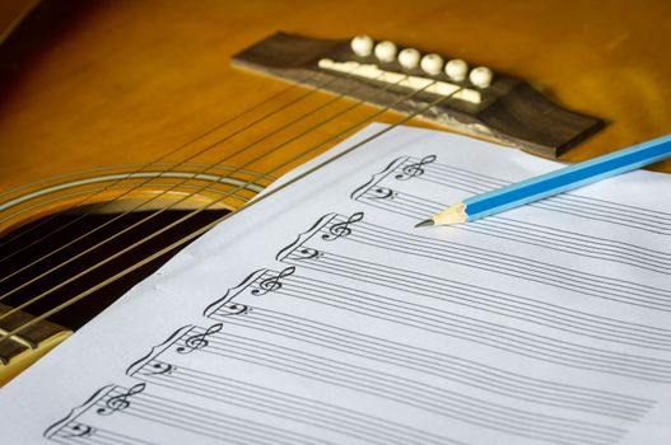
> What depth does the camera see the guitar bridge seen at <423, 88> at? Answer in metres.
0.694
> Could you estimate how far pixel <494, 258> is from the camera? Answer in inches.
23.1
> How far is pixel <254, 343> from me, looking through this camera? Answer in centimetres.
55.7
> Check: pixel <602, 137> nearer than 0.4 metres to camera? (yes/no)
No
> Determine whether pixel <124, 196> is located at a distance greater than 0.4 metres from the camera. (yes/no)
Yes
